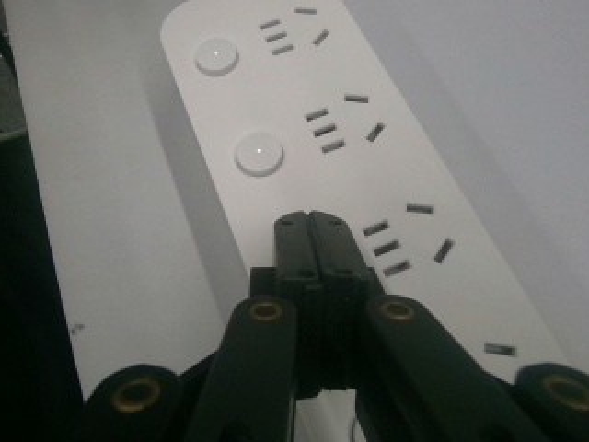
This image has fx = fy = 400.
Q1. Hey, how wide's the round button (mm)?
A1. 14 millimeters.

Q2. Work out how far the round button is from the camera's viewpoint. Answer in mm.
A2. 124 millimeters.

